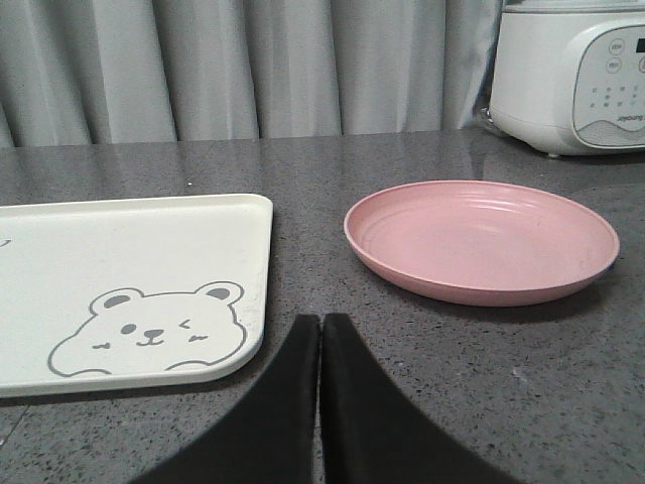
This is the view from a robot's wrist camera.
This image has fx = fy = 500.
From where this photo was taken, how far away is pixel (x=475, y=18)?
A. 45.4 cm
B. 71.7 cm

B

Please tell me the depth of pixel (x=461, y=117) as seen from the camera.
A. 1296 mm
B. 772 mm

B

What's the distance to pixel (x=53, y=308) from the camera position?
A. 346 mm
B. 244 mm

A

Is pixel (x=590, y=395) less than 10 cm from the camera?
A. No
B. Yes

A

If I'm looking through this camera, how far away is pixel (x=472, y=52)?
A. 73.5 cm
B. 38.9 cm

A

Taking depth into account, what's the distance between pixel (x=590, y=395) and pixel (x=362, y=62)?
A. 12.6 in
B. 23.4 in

B

